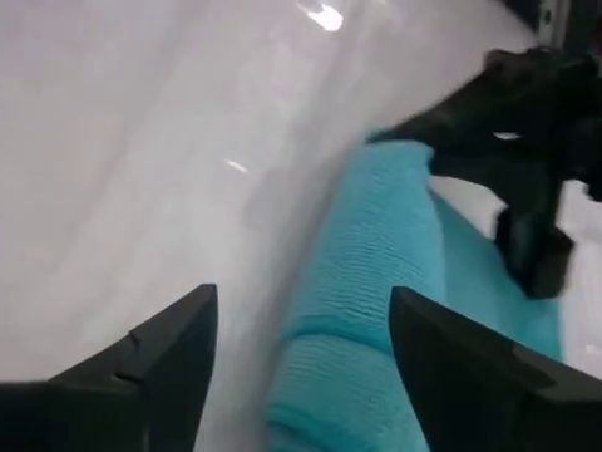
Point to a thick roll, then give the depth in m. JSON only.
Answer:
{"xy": [366, 301], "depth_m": 0.150}

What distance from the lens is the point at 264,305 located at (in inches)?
6.71

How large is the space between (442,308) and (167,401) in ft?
0.197

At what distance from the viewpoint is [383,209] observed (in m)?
0.179

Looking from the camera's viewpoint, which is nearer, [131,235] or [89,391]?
[89,391]

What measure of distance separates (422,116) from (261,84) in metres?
0.089

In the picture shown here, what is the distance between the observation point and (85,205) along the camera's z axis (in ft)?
0.478

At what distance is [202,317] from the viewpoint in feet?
0.274

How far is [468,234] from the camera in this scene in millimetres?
267

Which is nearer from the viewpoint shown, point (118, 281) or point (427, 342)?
point (427, 342)

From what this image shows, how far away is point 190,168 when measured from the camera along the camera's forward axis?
0.178m

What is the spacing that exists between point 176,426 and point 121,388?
2.1cm

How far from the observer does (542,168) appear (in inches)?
8.19

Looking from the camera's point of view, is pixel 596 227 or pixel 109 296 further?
pixel 596 227

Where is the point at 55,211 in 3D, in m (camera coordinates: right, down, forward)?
(-0.089, -0.005, 0.139)

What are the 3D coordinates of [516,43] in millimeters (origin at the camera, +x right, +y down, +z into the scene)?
(253, -216, 503)

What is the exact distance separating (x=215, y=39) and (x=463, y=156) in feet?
0.485

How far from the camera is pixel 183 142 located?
18.2cm
